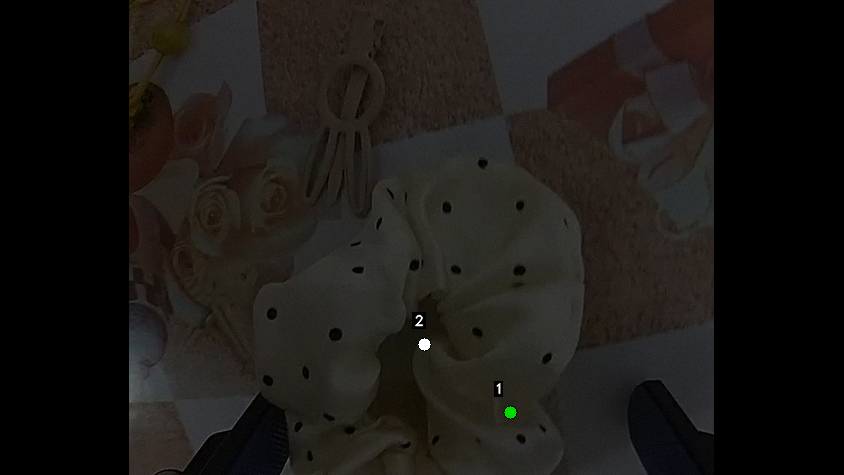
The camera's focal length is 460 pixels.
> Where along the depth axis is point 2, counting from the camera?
The depth is 101 mm.
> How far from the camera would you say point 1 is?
I'd say 94 mm.
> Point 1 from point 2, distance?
Just about 25 mm.
